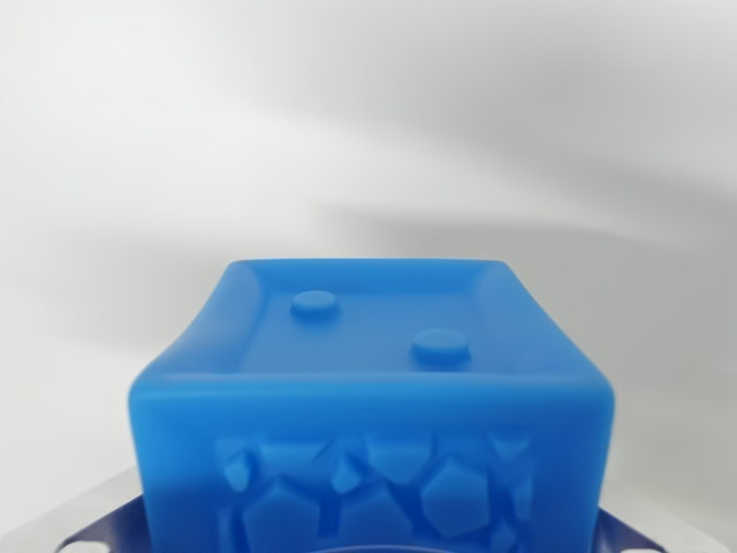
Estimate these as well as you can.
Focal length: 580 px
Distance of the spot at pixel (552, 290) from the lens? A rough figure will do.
0.18 metres
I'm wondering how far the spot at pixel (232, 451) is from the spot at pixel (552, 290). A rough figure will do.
0.13 metres
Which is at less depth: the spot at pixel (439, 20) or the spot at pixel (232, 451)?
The spot at pixel (232, 451)
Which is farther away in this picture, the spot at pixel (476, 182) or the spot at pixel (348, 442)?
The spot at pixel (476, 182)
